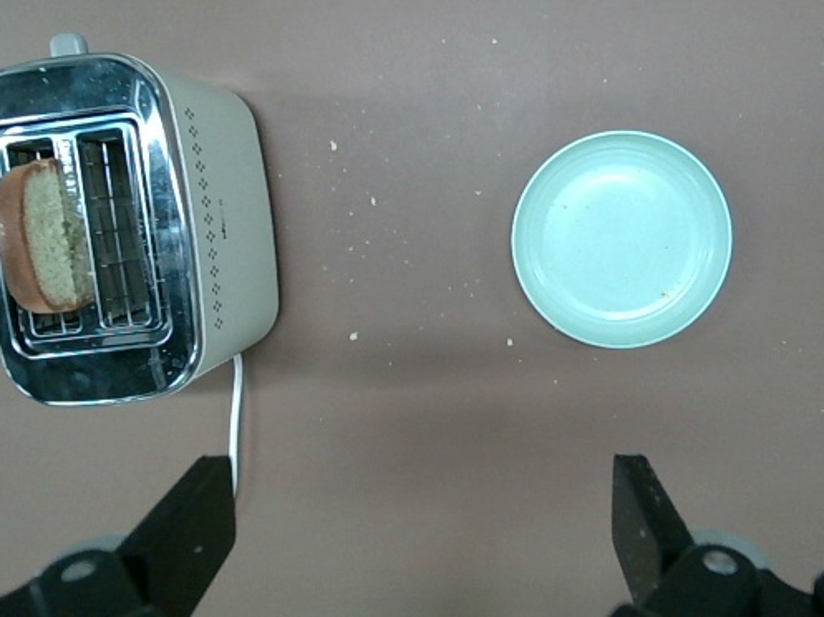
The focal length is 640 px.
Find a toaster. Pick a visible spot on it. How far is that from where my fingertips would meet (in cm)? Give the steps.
Where the fingertips would meet: pixel (425, 469), depth: about 16.4 cm
Toaster: pixel (156, 151), depth: about 44.1 cm
Forward = object depth - fingertip depth = 44.1 - 16.4 = 27.7 cm
Right of the fingertips: about -20.3 cm
Down from the fingertips: about -11.3 cm
Total distance = sqrt(forward^2 + right^2 + down^2) = sqrt(27.7^2 + (-20.3)^2 + (-11.3)^2) = 36.2 cm
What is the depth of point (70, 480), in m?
0.653
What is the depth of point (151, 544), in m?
0.114
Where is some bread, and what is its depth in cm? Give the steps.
Pixel: (42, 244)
Edges: (29, 165), (54, 312)
Apparent size = sqrt((54 - 29)^2 + (312 - 165)^2) = 149 px
Actual size: about 9.9 cm
Distance = focal length * actual size / apparent size = 640 * 9.9 / 149 = 42.5 cm
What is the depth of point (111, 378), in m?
0.452
